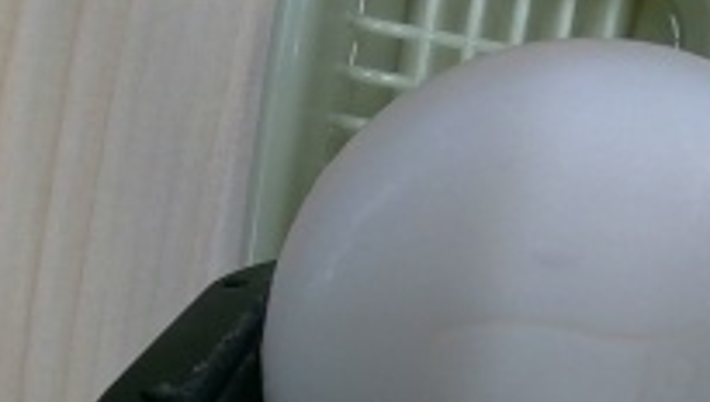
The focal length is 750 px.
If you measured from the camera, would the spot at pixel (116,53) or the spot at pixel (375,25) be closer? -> The spot at pixel (375,25)
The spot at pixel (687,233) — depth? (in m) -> 0.061 m
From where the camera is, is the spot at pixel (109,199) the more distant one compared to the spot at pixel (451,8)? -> Yes
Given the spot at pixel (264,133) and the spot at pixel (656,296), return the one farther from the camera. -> The spot at pixel (264,133)
